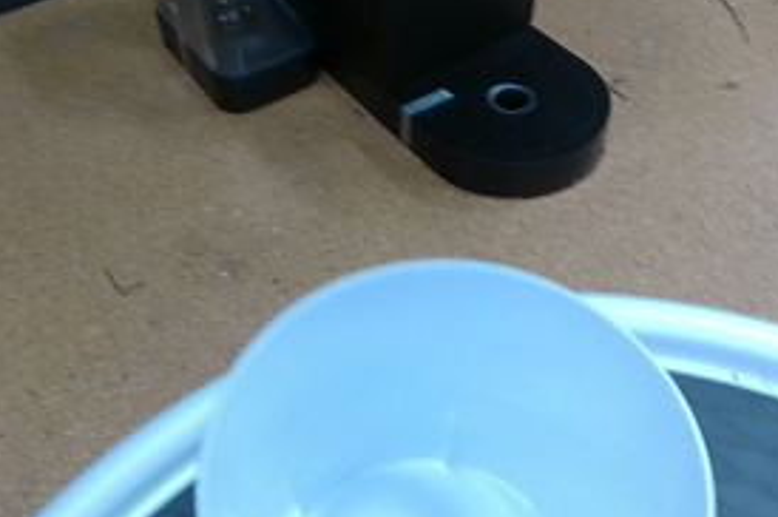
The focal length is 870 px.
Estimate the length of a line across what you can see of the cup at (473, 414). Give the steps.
Real span ≈ 7.0 cm
Opposite edges: (217, 414), (691, 414)
Apparent span = 691 - 217 = 474 px
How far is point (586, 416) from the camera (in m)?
0.154
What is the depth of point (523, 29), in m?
0.571
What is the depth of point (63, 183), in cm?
53.6
